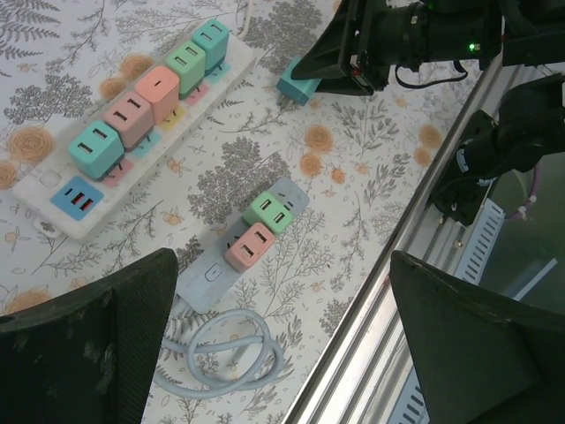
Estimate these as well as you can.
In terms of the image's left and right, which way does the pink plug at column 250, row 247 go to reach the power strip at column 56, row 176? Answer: Left.
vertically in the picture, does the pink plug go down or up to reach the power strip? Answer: Up.
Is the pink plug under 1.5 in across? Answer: Yes.
